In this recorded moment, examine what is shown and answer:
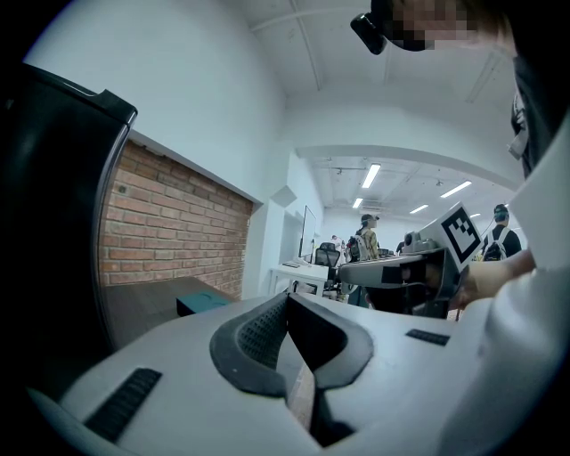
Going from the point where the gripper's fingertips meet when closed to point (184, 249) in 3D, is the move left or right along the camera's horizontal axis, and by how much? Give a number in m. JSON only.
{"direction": "left", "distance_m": 0.648}

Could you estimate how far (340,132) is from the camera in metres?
1.271

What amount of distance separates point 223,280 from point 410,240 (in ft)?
4.052

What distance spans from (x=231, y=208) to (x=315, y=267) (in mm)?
1374

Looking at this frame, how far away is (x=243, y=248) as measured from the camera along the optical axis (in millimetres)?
1307

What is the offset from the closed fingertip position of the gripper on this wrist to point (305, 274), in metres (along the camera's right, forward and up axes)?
(0.185, 1.209, -0.431)

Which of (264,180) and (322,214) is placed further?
(322,214)

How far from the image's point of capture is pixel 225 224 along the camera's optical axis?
3.485ft

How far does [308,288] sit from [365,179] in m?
3.038

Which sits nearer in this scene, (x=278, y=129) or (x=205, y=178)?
(x=205, y=178)

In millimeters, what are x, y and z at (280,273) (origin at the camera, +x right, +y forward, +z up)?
(-63, 1384, -496)

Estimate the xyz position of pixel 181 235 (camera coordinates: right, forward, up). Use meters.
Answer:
(-0.642, 0.703, -0.051)

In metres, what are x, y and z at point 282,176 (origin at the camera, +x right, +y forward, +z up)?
(-0.033, 1.303, 0.510)

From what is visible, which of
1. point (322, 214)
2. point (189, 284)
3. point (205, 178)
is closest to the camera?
point (189, 284)

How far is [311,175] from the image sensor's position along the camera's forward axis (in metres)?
3.254

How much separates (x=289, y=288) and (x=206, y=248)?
61.85 inches

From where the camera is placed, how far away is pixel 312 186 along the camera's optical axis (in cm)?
340.0

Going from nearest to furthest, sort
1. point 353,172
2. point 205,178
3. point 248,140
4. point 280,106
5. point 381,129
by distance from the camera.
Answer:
point 205,178 < point 248,140 < point 381,129 < point 280,106 < point 353,172

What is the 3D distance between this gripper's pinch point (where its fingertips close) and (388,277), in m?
0.104

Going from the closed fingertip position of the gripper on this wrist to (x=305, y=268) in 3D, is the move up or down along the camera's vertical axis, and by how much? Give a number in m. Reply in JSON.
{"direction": "down", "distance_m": 0.480}

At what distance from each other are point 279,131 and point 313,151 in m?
0.512

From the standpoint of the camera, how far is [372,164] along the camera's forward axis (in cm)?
247.2

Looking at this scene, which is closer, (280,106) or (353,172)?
(280,106)

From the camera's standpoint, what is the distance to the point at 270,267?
1.428 metres

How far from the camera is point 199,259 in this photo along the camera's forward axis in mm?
832

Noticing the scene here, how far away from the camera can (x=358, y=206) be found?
179.99 inches

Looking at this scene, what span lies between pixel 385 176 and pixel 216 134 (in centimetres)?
406.9
